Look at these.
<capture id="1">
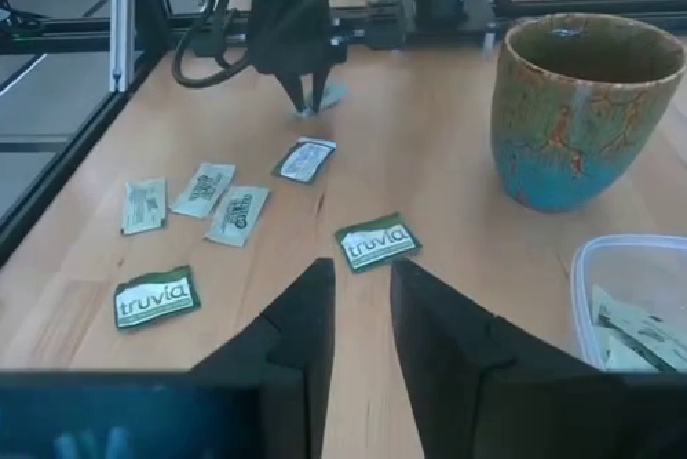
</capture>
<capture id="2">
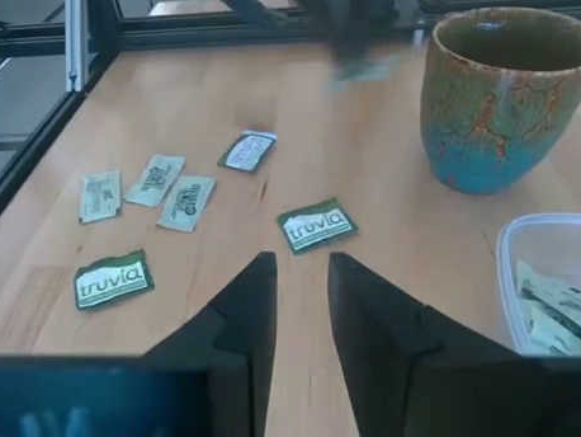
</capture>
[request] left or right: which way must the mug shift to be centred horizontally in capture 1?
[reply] left
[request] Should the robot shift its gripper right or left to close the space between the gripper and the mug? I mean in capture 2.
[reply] right
